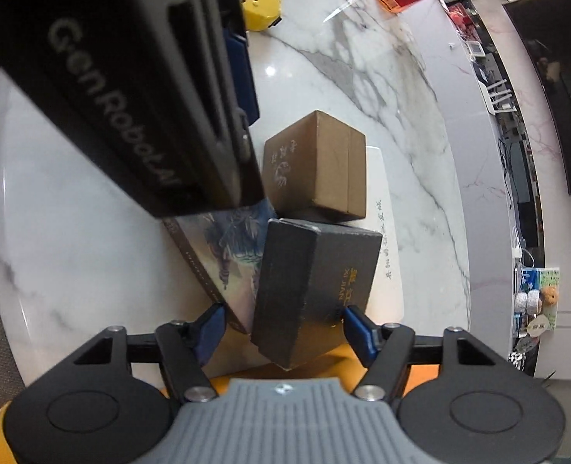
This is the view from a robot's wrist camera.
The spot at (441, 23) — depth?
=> about 48.1 in
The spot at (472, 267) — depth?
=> about 55.2 in
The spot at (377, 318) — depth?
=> about 8.5 in
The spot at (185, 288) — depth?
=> about 6.4 in
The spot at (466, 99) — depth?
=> about 49.7 in
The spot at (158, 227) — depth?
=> about 6.1 in
